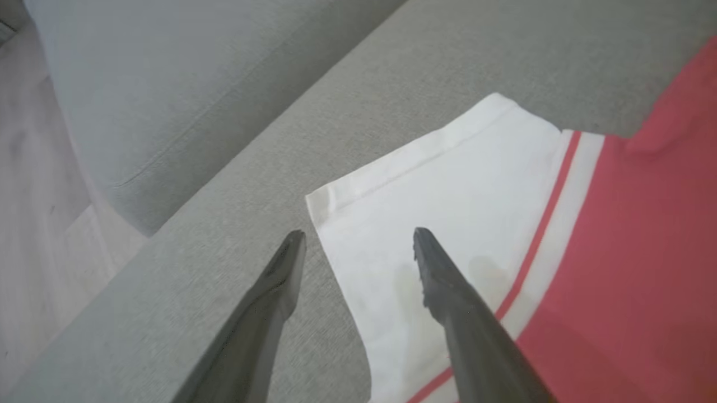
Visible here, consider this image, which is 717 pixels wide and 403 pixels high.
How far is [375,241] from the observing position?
0.495 feet

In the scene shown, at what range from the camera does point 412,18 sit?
23.3cm

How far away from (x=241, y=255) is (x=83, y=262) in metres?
0.92

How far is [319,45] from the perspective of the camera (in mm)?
346

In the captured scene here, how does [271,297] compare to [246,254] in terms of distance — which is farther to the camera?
[246,254]

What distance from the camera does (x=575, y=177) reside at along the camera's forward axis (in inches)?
5.14

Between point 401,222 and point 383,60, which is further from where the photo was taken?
point 383,60

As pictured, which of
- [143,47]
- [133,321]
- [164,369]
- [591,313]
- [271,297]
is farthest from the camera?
[143,47]

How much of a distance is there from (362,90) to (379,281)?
0.15 meters

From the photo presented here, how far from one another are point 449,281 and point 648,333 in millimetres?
97

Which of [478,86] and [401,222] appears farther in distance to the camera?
[478,86]

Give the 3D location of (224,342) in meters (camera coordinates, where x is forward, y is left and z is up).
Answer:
(0.063, 0.031, -0.030)

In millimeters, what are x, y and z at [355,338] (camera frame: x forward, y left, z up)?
(135, 2, -62)

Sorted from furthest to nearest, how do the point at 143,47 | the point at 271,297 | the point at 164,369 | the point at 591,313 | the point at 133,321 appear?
the point at 143,47
the point at 133,321
the point at 164,369
the point at 591,313
the point at 271,297

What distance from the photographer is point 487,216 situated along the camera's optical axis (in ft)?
0.45

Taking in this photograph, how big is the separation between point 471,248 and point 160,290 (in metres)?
0.21

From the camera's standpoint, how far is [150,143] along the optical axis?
308mm

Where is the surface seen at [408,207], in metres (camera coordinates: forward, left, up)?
(0.153, -0.028, 0.004)

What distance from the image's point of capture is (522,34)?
0.18 m

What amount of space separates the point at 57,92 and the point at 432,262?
27.20 inches

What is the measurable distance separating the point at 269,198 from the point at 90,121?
348 mm

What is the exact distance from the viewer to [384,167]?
6.58 inches

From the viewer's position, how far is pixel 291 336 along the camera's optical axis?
14.4cm
